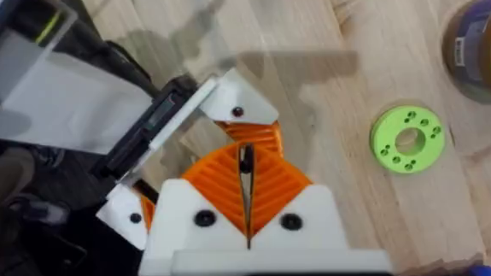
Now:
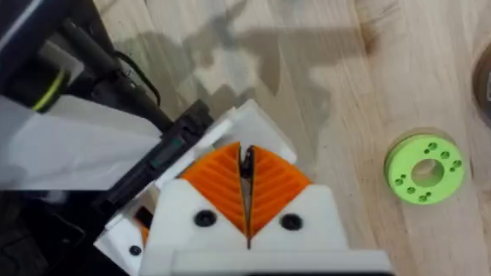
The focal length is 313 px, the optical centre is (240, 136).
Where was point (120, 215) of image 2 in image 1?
[121, 185]
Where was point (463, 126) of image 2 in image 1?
[438, 95]
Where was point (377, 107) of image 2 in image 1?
[356, 83]
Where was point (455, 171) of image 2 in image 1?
[436, 137]
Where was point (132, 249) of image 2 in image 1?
[133, 217]
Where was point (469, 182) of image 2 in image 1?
[451, 148]
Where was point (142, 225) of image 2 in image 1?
[141, 193]
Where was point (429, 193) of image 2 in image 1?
[413, 161]
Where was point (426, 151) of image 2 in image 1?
[406, 120]
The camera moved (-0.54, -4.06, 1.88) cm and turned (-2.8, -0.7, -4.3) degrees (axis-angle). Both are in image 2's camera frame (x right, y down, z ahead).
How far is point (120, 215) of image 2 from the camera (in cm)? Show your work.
In image 1: (121, 185)
Lens distortion: small
Corrected for the turn = (121, 185) rotated by (2.8, 0.7, 4.3) degrees = (123, 160)
Parallax in y = 160 - 215 = -55 px
Pixels from centre = 160 - 136 = 24 px
Depth = (focal length * move down - pixels from centre * move ahead) / parallax = (313 * (-4.06) - 24 * 1.88) / (-55) = (-1270.78 - 45.12) / (-55) = -1315.9 / (-55) = 23.9 cm
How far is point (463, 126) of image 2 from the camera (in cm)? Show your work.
In image 1: (438, 95)
Lens distortion: small
Corrected for the turn = (438, 95) rotated by (2.8, 0.7, 4.3) degrees = (448, 94)
Parallax in y = 94 - 126 = -32 px
Pixels from centre = 94 - 136 = -42 px
Depth = (focal length * move down - pixels from centre * move ahead) / parallax = (313 * (-4.06) - (-42) * 1.88) / (-32) = (-1270.78 - (-78.96)) / (-32) = -1191.82 / (-32) = 37.2 cm
